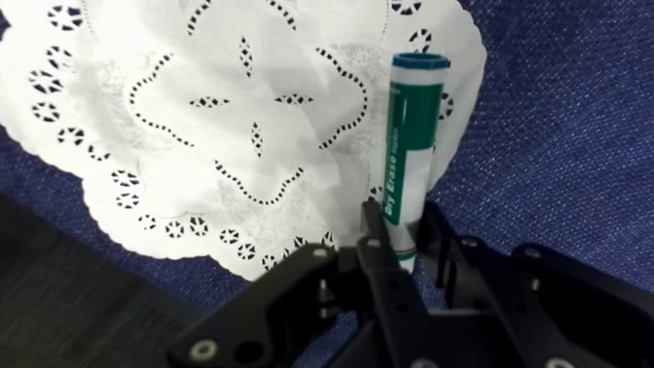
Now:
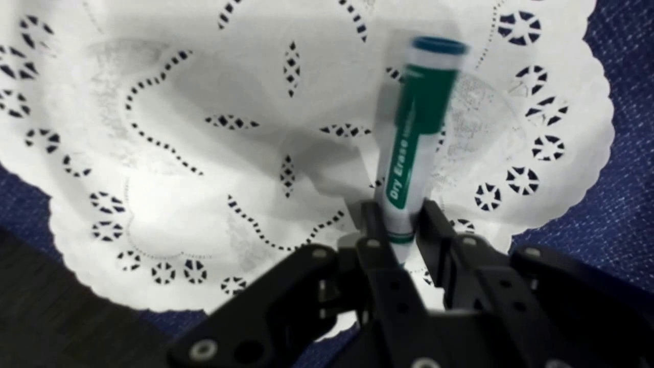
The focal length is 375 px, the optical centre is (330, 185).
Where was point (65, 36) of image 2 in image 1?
[80, 56]
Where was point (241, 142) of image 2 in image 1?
[218, 116]
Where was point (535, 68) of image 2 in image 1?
[422, 31]
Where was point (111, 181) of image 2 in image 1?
[125, 160]
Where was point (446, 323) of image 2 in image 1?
on the gripper
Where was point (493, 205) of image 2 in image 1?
hidden
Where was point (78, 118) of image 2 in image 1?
[96, 115]
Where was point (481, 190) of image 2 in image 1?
hidden
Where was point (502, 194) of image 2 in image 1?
hidden
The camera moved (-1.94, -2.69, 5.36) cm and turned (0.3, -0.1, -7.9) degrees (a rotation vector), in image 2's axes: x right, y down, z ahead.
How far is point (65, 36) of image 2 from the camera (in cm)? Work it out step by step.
Match in image 1: (80, 56)
Lens distortion: small
With the camera's turn undone = (80, 56) rotated by (-0.3, 0.1, 7.9) degrees = (101, 25)
Parallax in x = 101 - 65 = 36 px
Pixels from centre = 101 - 330 = -229 px
Depth = (focal length · move right - pixels from centre · move ahead) / parallax = (375 · (-1.94) - (-229) · 5.36) / 36 = (-727.5 - (-1227.44)) / 36 = 499.94 / 36 = 13.9 cm
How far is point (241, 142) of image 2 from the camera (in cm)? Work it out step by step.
Match in image 1: (218, 116)
Lens distortion: small
With the camera's turn undone = (218, 116) rotated by (-0.3, 0.1, 7.9) degrees = (229, 103)
Parallax in y = 103 - 142 = -39 px
Pixels from centre = 103 - 185 = -82 px
Depth = (focal length · move down - pixels from centre · move ahead) / parallax = (375 · (-2.69) - (-82) · 5.36) / (-39) = (-1008.75 - (-439.52)) / (-39) = -569.23 / (-39) = 14.6 cm
